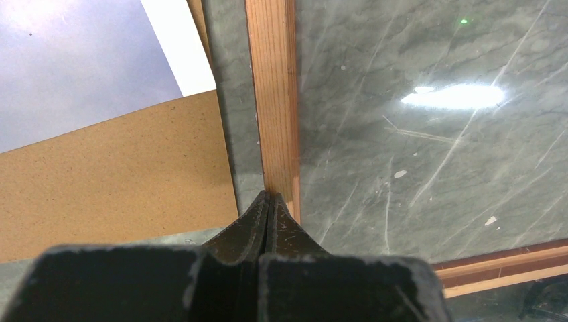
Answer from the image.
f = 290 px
What distance separates the point at (x=165, y=191) from the camera? Roughly is fine.
Answer: 15 cm.
Report the depth value at the point at (x=532, y=149). Roughly is fine.
Answer: 19 cm.
How much distance separates the camera from the point at (x=278, y=170)? Roughly is fine.
Answer: 14 cm.
How far do you reckon the point at (x=233, y=56) is from the point at (x=532, y=149)? Roughly is fine.
Answer: 20 cm.
Depth to the point at (x=233, y=56), please. Roughly is fine.
Answer: 13 cm.
Length of the straight line joining the point at (x=252, y=241) and the point at (x=128, y=31)? Roughly is fine.
Answer: 9 cm.
